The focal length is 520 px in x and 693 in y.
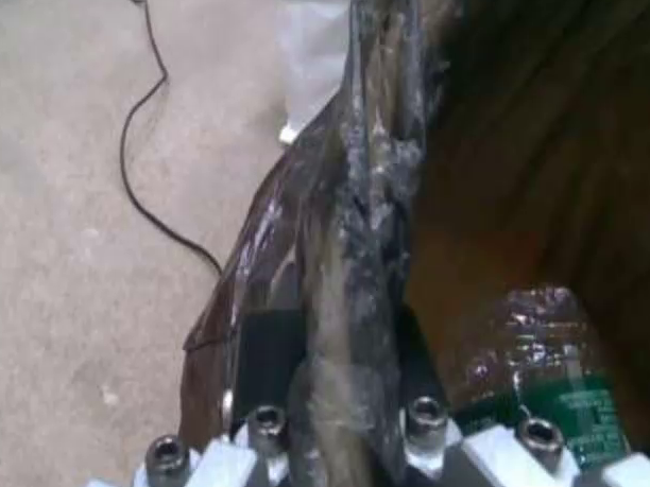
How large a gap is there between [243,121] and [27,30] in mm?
711

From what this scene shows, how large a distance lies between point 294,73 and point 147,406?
1.584 feet

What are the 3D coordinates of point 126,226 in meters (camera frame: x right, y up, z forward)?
(-0.322, 0.021, 0.826)

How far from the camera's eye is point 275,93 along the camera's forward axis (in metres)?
1.06

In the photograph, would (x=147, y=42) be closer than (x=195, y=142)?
No

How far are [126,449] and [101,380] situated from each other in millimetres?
95

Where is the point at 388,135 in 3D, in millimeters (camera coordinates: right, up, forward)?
(16, 20, 135)

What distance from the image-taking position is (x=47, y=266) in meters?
0.77

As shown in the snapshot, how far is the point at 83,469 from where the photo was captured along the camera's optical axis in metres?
0.57

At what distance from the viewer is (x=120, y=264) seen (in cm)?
77.5

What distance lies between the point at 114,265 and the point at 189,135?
283 mm

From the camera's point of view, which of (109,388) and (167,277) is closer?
(109,388)

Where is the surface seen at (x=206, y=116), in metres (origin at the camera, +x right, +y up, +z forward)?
(-0.234, 0.188, 1.021)

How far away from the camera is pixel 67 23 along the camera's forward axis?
1.29 metres

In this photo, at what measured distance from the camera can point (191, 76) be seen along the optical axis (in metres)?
1.11

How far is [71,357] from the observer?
668 mm

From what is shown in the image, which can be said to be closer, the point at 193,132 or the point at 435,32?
the point at 435,32

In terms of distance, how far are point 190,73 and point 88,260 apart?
1.508 ft

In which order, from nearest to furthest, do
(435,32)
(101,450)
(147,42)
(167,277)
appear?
(435,32), (101,450), (167,277), (147,42)

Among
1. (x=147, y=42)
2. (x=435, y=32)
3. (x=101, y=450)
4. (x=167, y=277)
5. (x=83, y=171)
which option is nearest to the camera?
(x=435, y=32)

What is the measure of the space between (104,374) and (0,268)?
0.27 m

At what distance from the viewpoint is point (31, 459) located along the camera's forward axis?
1.900 ft

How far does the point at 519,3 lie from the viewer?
0.18 metres
